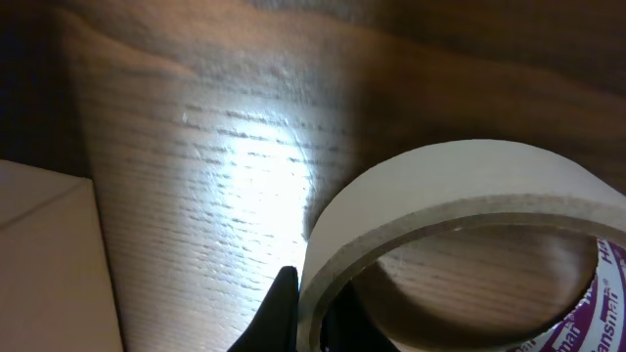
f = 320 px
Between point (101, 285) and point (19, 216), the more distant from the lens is point (101, 285).
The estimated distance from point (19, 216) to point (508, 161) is thirteen centimetres.
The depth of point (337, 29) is eight centimetres.
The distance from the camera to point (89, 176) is eleven centimetres.
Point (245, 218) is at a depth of eleven centimetres.
